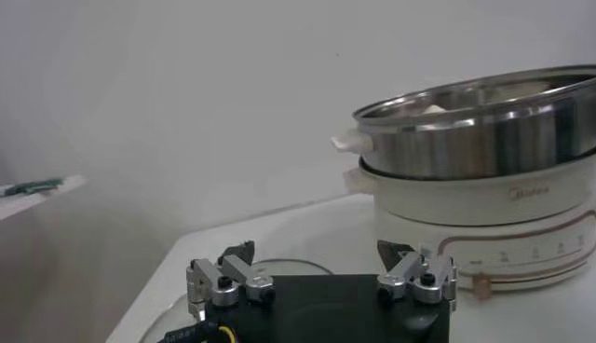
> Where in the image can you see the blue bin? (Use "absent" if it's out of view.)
absent
> What distance separates pixel (398,75) from the camera, in cm?
68.9 centimeters
> Please report the distance between the lens and the steamer at (480,186). I need it in cm. (Use "absent" if it's out of view.)
30.8 centimeters
